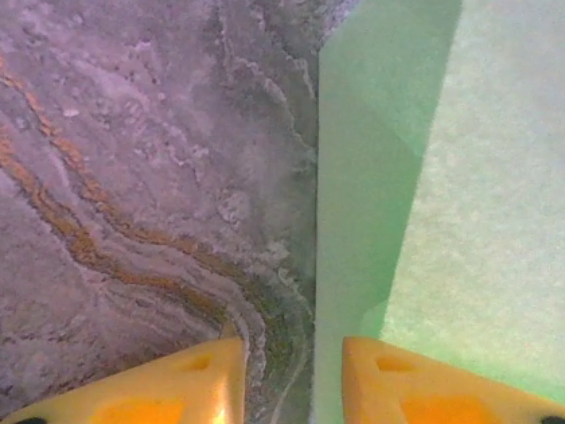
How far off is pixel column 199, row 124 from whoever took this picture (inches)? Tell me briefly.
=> From where the picture was taken, pixel column 199, row 124 is about 3.3 in away.
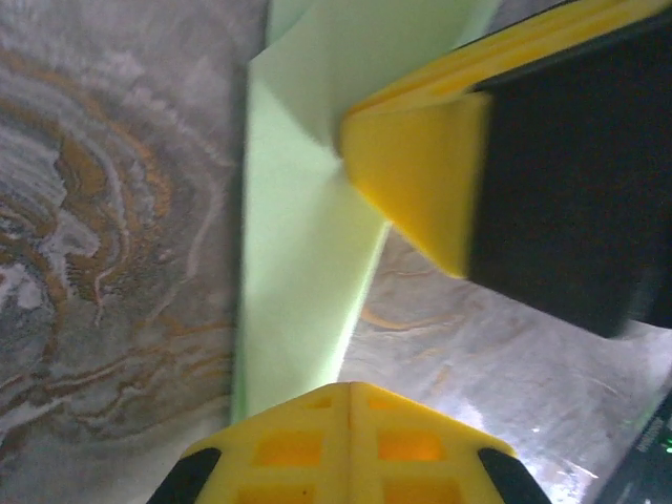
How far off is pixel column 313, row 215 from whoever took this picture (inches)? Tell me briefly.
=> From where the picture was taken, pixel column 313, row 215 is about 4.0 in away.
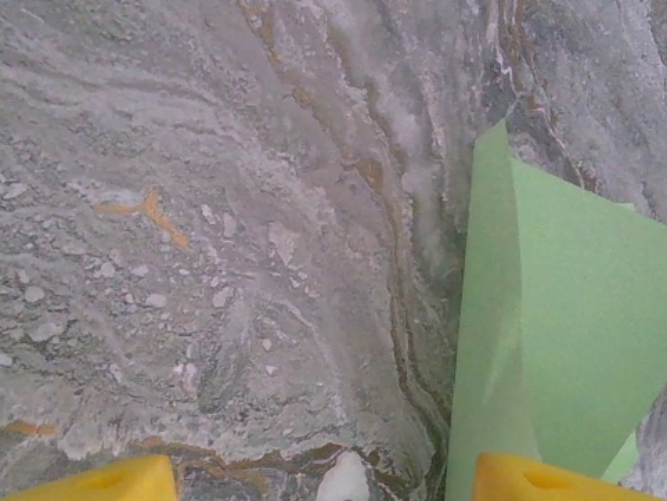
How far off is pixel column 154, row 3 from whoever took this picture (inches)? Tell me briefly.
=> From where the picture was taken, pixel column 154, row 3 is about 4.4 in away.
